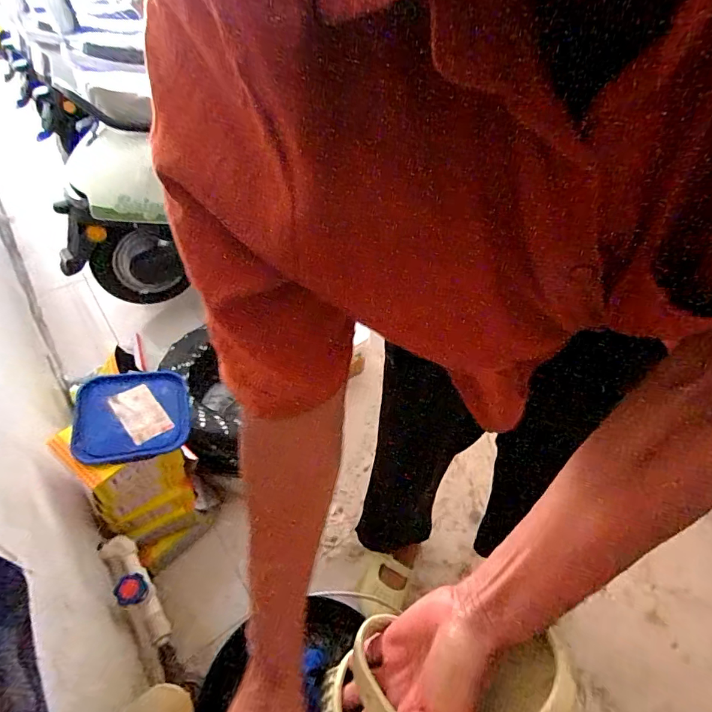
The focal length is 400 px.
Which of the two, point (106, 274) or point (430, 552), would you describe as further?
point (106, 274)

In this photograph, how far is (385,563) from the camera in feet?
3.27

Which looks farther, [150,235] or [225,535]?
[150,235]

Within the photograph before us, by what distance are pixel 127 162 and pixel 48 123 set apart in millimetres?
1478

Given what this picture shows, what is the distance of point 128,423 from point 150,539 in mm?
341

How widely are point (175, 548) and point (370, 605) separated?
1.650 ft

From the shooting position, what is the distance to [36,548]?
2.039ft

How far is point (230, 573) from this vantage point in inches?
41.29

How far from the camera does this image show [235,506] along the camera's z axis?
44.69 inches

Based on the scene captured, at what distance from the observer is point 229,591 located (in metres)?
1.02

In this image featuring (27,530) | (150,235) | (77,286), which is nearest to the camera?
(27,530)

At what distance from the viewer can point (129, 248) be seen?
1389 millimetres

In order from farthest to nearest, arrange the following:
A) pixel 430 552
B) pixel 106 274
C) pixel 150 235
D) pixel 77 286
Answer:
1. pixel 77 286
2. pixel 150 235
3. pixel 106 274
4. pixel 430 552

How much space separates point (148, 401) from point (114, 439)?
0.325 feet

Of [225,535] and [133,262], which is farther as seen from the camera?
[133,262]

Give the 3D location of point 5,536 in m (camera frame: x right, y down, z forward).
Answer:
(-0.492, 0.254, 0.567)

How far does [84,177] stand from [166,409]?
0.87 meters

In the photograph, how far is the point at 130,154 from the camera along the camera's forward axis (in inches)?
48.45

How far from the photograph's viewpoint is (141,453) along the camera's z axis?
2.518ft

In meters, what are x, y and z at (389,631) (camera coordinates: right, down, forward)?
(0.026, 0.218, 0.320)

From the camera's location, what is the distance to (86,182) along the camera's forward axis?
47.96 inches

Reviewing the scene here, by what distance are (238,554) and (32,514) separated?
0.54m

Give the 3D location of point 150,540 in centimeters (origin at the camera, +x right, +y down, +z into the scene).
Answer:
(-48.6, 43.8, 95.6)
